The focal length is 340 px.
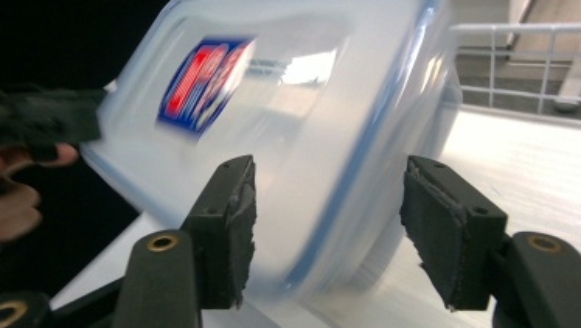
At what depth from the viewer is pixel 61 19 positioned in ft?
2.882

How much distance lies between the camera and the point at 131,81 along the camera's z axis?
0.814 ft

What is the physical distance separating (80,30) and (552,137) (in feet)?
3.508

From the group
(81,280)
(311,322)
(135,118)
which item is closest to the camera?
(135,118)

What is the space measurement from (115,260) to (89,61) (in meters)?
0.660

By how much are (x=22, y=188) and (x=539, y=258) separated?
11.64 inches

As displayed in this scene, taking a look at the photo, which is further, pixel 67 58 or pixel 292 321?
pixel 67 58

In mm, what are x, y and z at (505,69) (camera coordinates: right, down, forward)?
(935, -412, 1428)

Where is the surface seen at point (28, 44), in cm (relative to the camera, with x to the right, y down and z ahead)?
(-64.8, -29.7, 85.0)

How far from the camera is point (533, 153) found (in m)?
0.168

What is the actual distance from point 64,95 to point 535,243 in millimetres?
275

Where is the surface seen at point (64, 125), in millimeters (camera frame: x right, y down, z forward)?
(-130, -22, 196)

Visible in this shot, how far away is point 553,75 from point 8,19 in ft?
5.915

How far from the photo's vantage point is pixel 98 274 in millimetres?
516

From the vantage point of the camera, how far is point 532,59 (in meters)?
1.397

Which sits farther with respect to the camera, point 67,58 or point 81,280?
point 67,58

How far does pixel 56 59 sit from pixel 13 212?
832mm

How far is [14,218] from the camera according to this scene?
23.9cm

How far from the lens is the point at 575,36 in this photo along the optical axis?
1.426 meters

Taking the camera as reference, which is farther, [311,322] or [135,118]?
[311,322]

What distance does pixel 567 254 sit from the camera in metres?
0.063

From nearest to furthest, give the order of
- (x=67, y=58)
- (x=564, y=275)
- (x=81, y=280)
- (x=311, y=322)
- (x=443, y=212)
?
1. (x=564, y=275)
2. (x=443, y=212)
3. (x=311, y=322)
4. (x=81, y=280)
5. (x=67, y=58)

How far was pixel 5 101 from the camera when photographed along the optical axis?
225 millimetres
